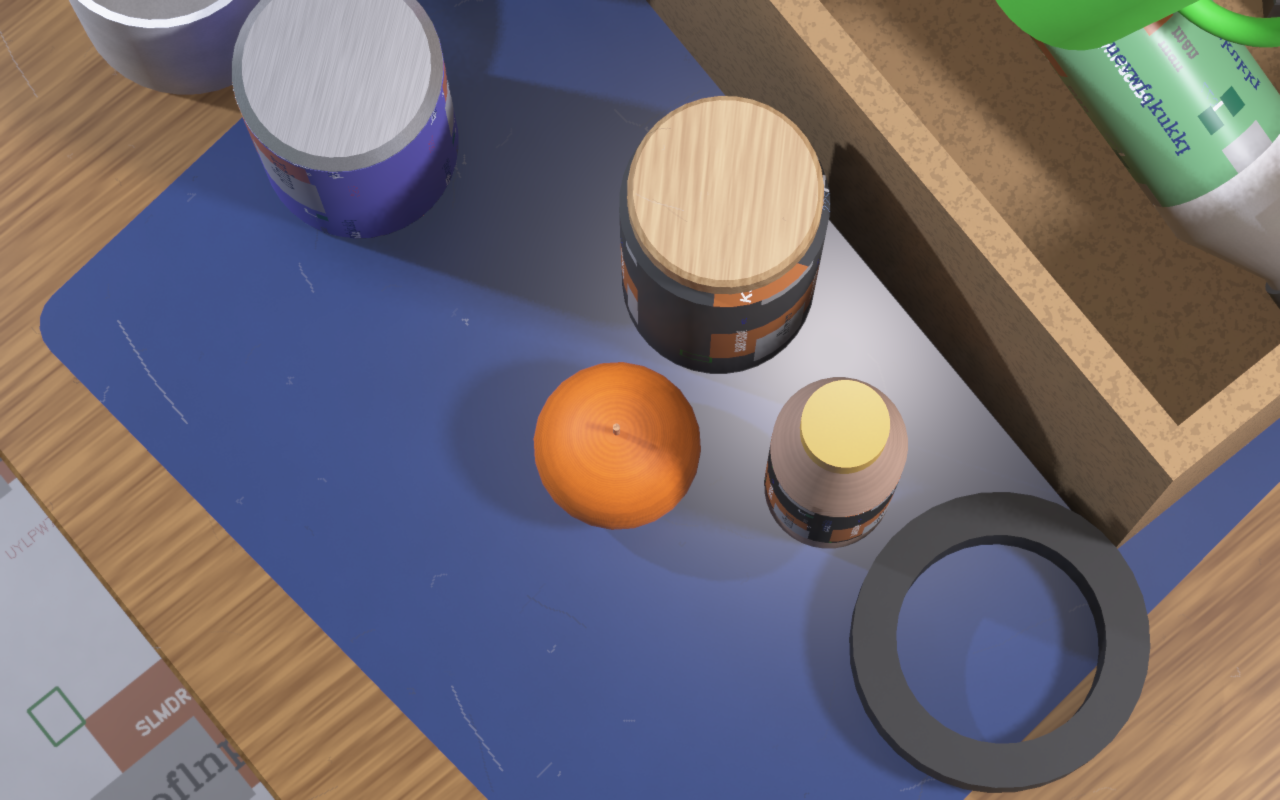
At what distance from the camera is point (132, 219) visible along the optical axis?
137.2cm

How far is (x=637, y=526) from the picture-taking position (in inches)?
52.10

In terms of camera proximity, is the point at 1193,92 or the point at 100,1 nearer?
the point at 1193,92

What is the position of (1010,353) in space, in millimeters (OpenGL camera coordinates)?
(128, 16, -1259)

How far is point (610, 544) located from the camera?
4.424 ft

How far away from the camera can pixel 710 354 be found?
1319 millimetres

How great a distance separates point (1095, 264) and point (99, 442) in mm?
378

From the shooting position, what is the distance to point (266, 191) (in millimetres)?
1374

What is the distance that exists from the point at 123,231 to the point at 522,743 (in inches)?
9.65

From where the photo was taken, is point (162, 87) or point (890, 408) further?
point (162, 87)

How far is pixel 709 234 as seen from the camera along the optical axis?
122.2cm

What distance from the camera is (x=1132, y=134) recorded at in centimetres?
129.9

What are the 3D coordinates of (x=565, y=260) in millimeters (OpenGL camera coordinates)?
(-28, 52, -1368)

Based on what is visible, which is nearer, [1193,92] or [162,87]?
[1193,92]

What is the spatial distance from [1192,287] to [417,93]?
30.7 centimetres

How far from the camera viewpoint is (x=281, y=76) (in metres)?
1.27

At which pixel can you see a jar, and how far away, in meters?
[722,234], 1.222 meters

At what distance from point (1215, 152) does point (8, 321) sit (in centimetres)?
45.1
